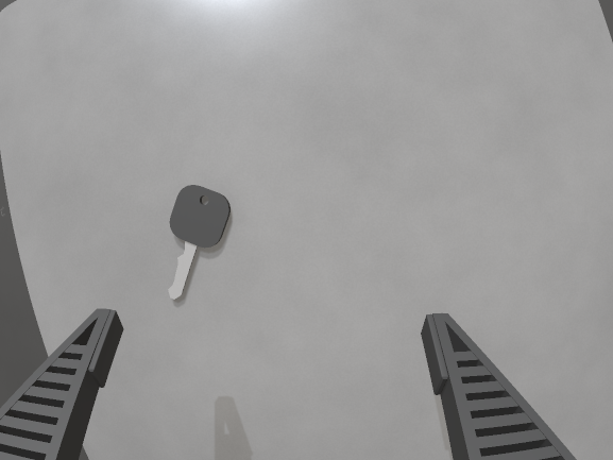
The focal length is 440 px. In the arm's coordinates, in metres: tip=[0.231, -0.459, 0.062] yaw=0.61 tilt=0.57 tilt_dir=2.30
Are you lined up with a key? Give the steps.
Key: at (196, 227)
Spot straight below the gripper: (288, 286)
Offset right in the image ≈ -0.039 m
Offset up in the image ≈ 0.023 m
Image right, in the arm's axes = (cos(yaw), sin(yaw)) = (cos(0.61), sin(0.61)) = (0.820, 0.573)
Image up, in the arm's axes = (-sin(yaw), cos(yaw)) = (-0.573, 0.820)
Move = offset right × image right + offset up × image up = -0.039 × (0.820, 0.573) + 0.023 × (-0.573, 0.820) = (-0.045, -0.003) m
Goal = tip + move = (0.231, -0.459) + (-0.045, -0.003) = (0.186, -0.462) m
Distance to move = √((-0.045)² + (-0.003)²) = 0.045 m
Lined up (within 0.02 m)? 0.045 ≥ 0.02, so no
